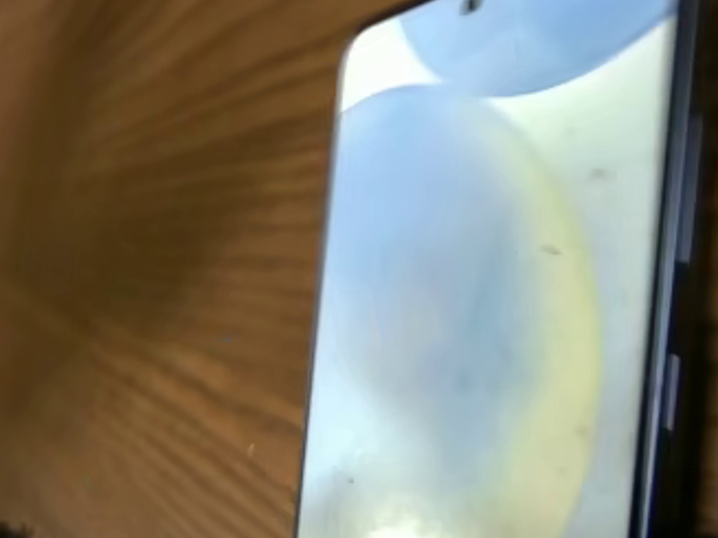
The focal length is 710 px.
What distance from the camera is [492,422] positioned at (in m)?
0.107

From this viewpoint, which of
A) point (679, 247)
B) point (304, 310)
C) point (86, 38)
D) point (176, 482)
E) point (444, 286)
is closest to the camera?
point (679, 247)

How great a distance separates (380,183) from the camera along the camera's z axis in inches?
5.16

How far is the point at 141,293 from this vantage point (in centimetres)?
21.3

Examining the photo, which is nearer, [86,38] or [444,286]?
[444,286]

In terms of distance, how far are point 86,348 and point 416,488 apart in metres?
0.156

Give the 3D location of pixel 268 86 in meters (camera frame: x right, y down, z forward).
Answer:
(-0.022, -0.044, 0.178)

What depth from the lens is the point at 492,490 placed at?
10.5 cm

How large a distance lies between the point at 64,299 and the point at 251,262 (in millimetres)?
109

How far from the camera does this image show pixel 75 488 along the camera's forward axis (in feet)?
0.756

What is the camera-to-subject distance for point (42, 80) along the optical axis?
28.9 cm

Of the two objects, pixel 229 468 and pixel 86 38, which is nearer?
pixel 229 468

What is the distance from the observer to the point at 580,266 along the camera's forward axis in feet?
0.331

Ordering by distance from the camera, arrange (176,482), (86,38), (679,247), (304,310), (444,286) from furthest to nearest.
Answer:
(86,38), (176,482), (304,310), (444,286), (679,247)

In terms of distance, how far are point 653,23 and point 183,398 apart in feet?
0.474

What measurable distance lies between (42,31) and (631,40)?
26.5cm

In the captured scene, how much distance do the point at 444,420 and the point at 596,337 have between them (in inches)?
1.14

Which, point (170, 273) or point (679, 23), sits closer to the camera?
point (679, 23)

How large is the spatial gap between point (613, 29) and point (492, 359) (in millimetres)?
50

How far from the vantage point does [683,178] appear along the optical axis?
0.307 feet

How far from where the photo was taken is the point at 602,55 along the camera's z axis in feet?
0.337

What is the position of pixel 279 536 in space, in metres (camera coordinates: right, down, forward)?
(-0.018, 0.060, 0.156)

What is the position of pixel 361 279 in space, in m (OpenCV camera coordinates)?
(0.000, 0.002, 0.132)
